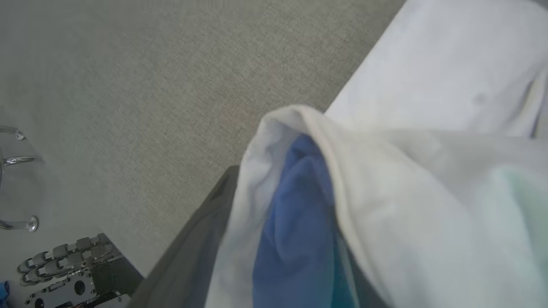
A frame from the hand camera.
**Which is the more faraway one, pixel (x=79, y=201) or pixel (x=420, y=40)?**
Pixel (x=79, y=201) sits farther back.

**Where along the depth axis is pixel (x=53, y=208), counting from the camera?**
Roughly 7 inches.

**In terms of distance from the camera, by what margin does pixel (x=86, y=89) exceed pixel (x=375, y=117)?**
Roughly 2 inches.

